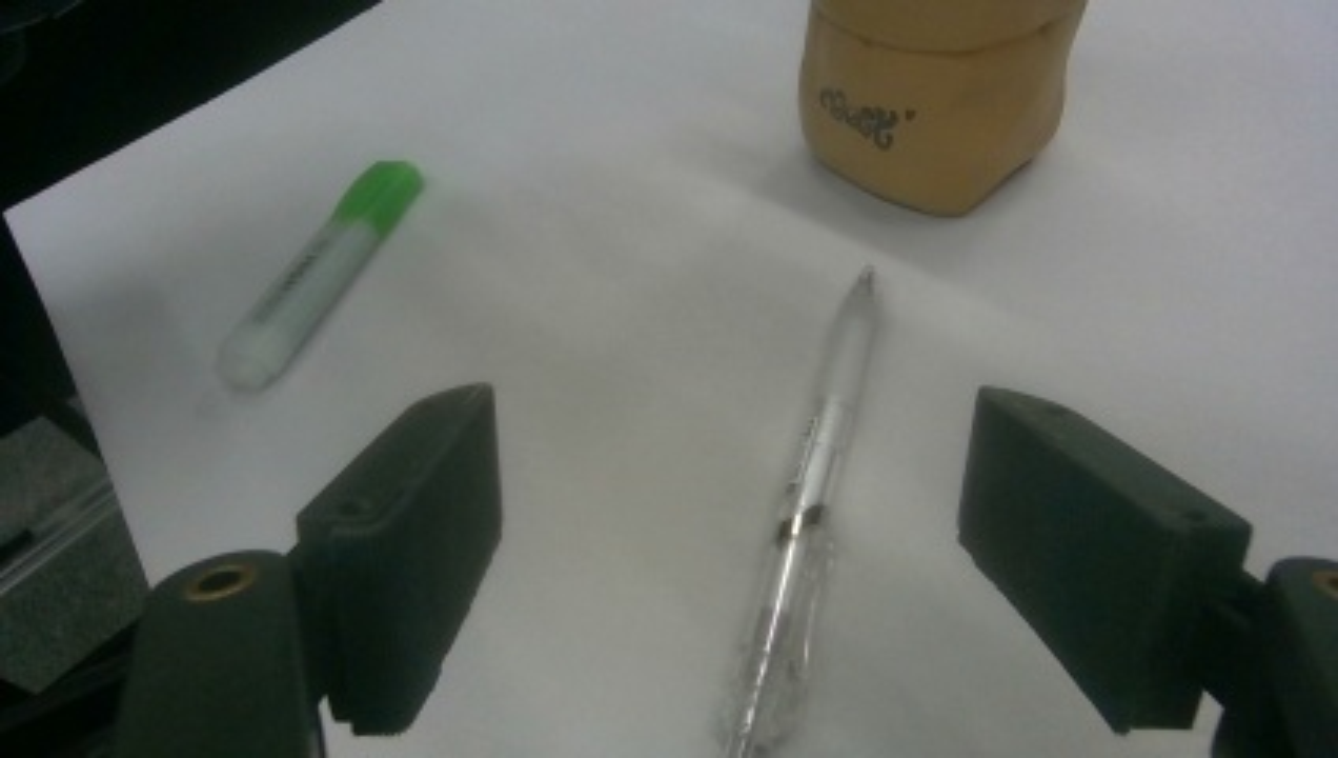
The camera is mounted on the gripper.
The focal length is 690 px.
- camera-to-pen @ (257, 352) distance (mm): 249
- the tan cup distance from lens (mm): 190
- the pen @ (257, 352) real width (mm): 23
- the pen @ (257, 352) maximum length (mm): 121
